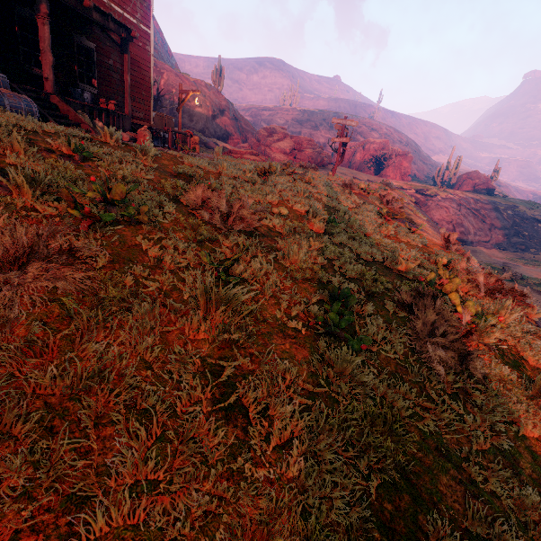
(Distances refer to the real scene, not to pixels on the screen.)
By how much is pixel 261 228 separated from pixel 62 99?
838cm

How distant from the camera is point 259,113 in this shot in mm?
64962

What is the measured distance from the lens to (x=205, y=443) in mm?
1694

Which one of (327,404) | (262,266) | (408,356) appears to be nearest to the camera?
(327,404)

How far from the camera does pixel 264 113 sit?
64642mm

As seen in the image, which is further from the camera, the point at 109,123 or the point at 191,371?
the point at 109,123

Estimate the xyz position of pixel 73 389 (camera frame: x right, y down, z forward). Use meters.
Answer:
(-1.27, 0.77, 1.87)

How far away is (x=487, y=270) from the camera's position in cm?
592

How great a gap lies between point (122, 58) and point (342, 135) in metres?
11.8

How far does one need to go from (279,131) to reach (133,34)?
23.4m

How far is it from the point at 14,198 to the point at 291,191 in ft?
19.5

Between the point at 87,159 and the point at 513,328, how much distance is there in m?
7.21

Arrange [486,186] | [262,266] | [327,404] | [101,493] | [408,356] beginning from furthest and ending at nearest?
[486,186] → [262,266] → [408,356] → [327,404] → [101,493]

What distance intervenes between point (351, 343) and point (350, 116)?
2773 inches

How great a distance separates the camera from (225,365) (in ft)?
7.43

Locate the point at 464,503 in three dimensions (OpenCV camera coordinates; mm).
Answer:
(1368, 1647, 2028)

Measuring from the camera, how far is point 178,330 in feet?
8.50

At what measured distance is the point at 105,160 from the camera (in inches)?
187

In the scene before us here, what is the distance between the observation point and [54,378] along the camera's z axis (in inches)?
74.3

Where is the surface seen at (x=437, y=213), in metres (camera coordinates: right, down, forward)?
(18.32, -6.28, 31.46)

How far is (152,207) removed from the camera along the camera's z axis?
13.7 ft

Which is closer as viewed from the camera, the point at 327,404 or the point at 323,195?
the point at 327,404
